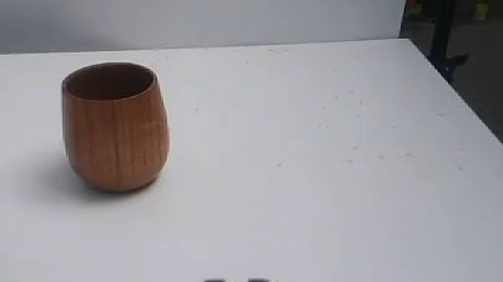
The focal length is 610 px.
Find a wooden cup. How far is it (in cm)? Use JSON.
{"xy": [112, 106], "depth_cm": 40.7}
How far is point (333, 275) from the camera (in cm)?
38.5
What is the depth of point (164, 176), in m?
0.476
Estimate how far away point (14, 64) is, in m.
0.650
